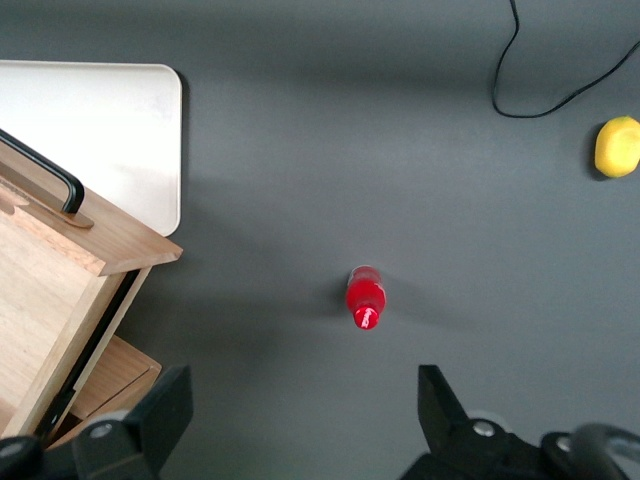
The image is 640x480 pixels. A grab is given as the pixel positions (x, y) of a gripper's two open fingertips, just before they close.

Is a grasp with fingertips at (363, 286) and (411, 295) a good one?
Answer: No

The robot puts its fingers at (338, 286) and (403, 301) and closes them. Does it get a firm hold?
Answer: No

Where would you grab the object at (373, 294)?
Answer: [[342, 301], [390, 308]]

